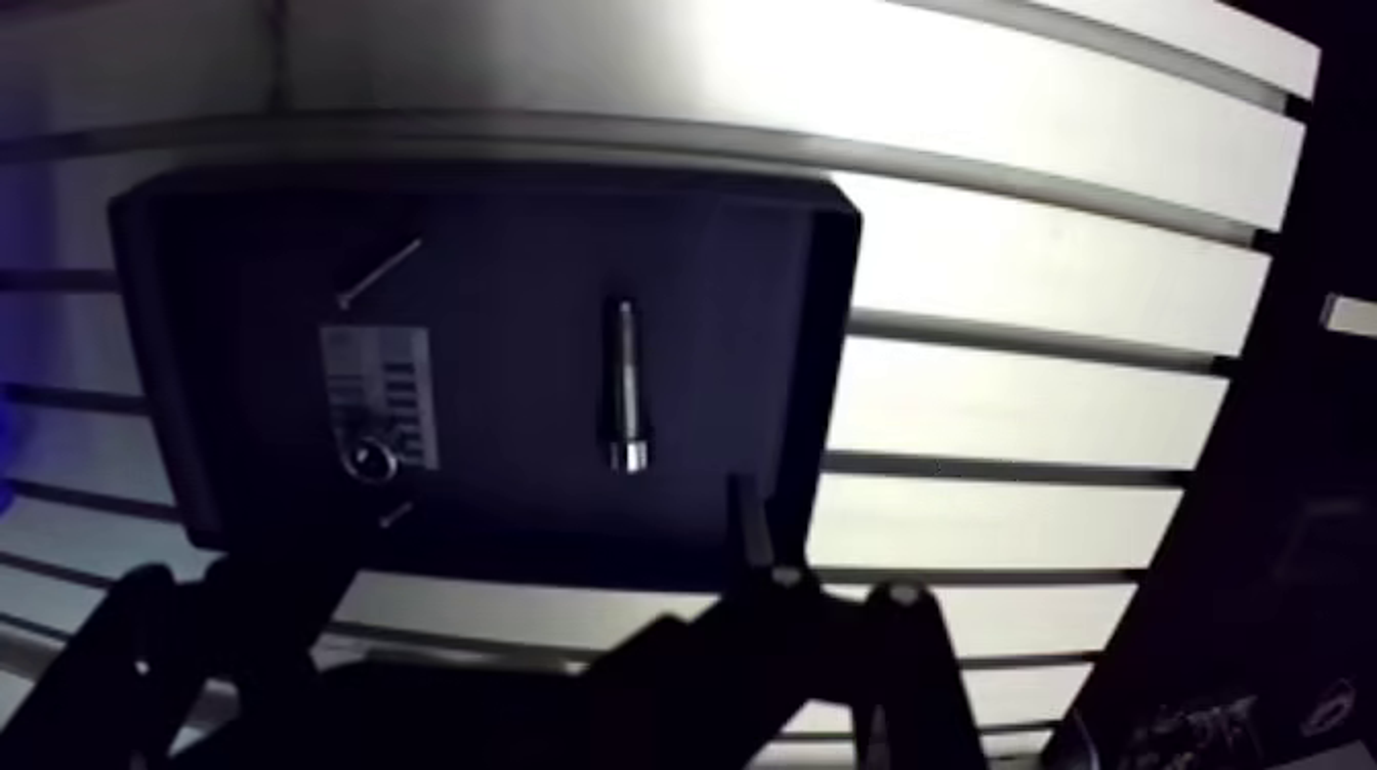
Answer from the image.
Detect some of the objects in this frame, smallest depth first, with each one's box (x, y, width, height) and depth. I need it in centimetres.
- black tray: [111, 164, 750, 426], 21.3 cm
- silver metal bolt: [607, 299, 45, 176], 22.8 cm
- white printed label: [320, 326, 119, 143], 23.0 cm

